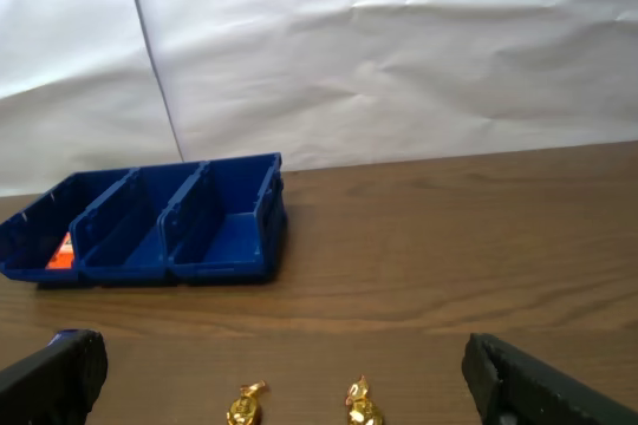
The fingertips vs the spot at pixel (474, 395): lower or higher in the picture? higher
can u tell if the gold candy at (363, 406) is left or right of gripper right
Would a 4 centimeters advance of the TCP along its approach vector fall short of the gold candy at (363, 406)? yes
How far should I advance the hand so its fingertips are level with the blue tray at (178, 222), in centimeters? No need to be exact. roughly 27 centimeters
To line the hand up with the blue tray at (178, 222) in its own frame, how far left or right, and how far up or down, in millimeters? left 117 millimeters, down 118 millimeters
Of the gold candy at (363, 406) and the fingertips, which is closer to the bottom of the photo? the gold candy at (363, 406)
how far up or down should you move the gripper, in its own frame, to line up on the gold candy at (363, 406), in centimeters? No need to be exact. down 16 centimeters
